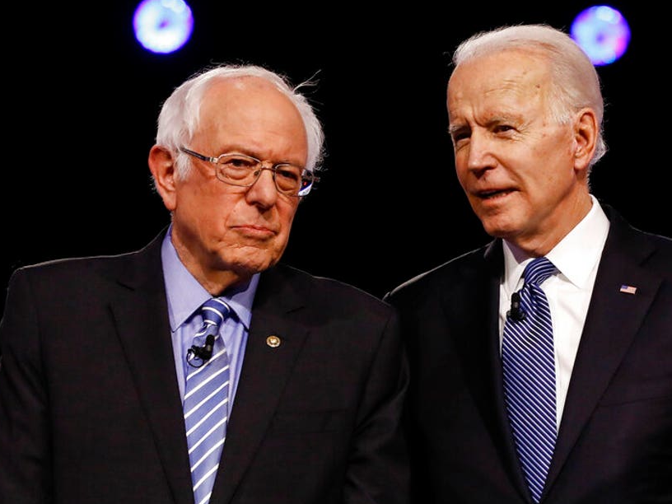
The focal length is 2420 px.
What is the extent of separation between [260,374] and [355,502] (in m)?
0.34

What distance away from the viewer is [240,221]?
16.8 ft

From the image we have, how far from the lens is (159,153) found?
17.8 ft

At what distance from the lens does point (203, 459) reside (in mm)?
4834

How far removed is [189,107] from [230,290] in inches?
16.1

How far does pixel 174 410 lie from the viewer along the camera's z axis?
4.83 meters

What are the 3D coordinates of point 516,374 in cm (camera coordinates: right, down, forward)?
(40, 27, 531)

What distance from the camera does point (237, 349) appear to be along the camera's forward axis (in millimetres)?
5149

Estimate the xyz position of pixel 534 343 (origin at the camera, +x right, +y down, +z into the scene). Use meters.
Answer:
(0.44, 0.20, 5.32)

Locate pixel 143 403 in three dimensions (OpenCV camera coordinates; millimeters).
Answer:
(-383, 303, 4832)

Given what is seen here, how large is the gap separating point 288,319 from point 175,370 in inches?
15.1

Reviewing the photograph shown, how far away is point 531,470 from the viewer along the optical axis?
5.15 m

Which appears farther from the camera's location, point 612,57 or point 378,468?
point 612,57

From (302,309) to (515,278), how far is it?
581 mm

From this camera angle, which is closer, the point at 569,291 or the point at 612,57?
the point at 569,291

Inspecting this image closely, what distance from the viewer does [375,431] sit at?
5160 millimetres

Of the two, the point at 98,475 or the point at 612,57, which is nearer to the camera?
the point at 98,475

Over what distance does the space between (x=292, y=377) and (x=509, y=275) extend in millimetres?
831

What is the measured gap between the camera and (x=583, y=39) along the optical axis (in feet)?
33.9

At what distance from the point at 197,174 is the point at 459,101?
71cm

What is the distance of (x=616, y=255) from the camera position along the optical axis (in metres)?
5.46
